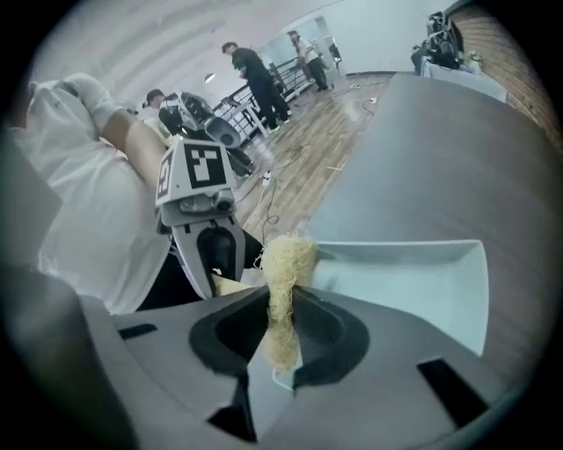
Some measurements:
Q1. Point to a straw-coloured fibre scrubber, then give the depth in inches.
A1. column 283, row 290, 4.0 inches

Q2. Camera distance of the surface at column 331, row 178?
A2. 45.6 inches

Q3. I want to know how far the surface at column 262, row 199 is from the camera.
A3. 58.5 inches

